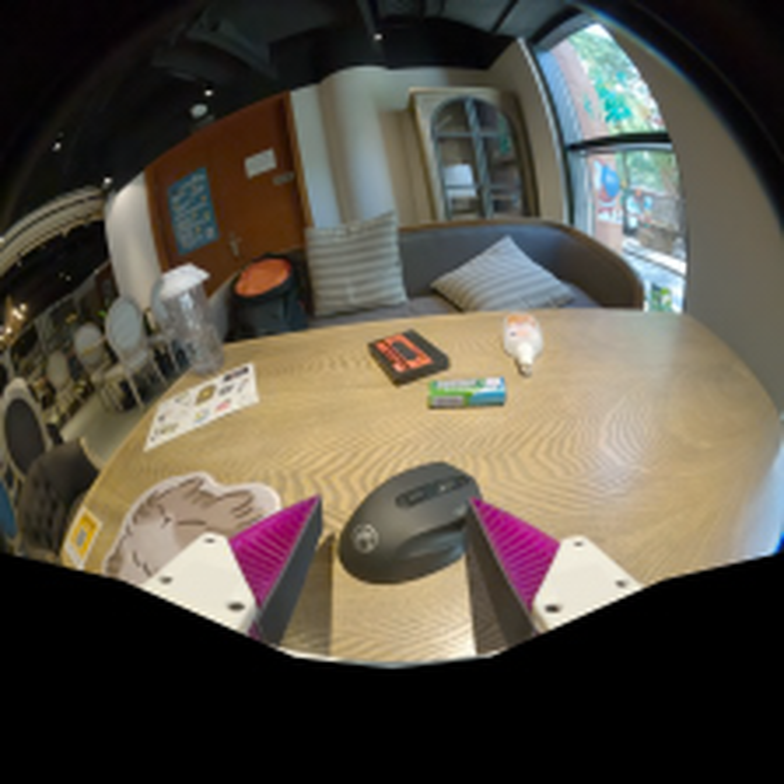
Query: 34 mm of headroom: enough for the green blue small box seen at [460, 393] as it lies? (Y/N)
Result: Y.
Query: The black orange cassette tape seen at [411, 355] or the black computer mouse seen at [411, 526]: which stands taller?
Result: The black computer mouse.
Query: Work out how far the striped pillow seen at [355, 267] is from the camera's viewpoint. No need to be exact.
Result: 1264 mm.
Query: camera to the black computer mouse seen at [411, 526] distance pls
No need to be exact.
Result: 187 mm.
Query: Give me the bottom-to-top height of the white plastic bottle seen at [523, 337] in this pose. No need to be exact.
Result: 24 mm.
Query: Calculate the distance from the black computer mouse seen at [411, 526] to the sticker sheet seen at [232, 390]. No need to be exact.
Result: 400 mm.
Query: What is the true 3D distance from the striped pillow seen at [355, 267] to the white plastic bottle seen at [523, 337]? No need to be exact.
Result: 1040 mm.
